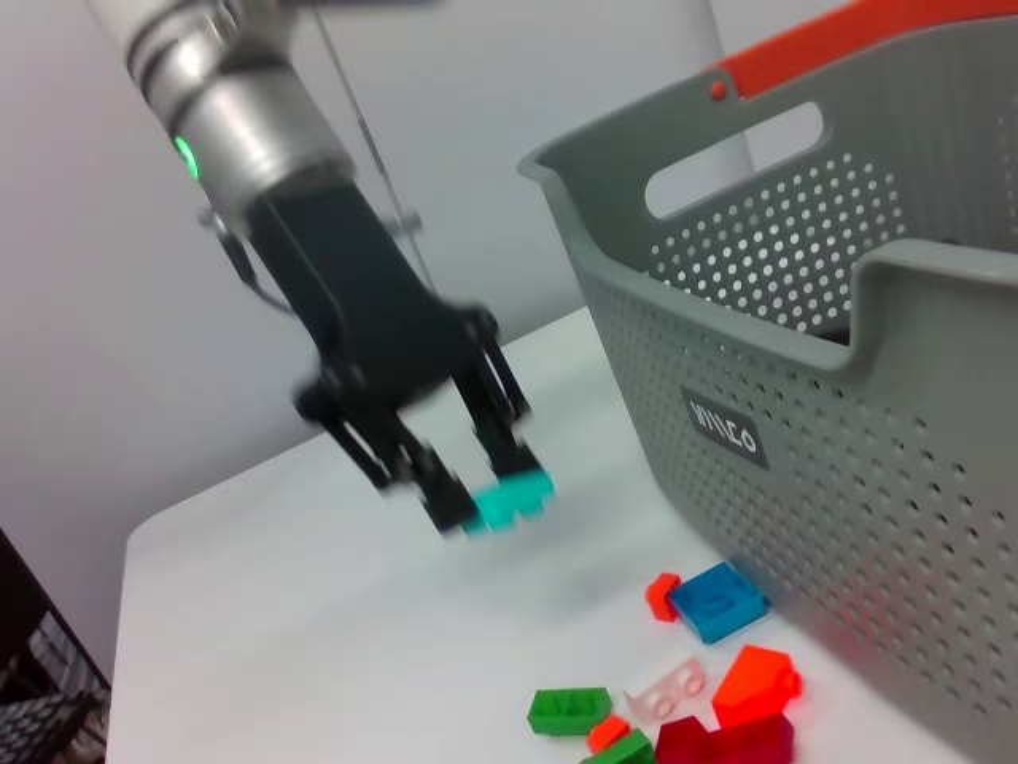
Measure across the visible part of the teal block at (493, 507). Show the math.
True size: about 4.3 cm
Edge pixels: (463, 523), (550, 480)
Apparent size = sqrt((550 - 463)^2 + (523 - 480)^2) = 97 px
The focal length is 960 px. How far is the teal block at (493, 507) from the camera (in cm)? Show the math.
Distance = focal length * true size / apparent size = 960 * 4.3 / 97 = 42.6 cm
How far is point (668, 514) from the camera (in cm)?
51.9
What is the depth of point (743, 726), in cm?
35.9
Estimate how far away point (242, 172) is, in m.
0.388
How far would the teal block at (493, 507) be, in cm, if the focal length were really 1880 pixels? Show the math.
Distance = focal length * true size / apparent size = 1880 * 4.3 / 97 = 83.3 cm
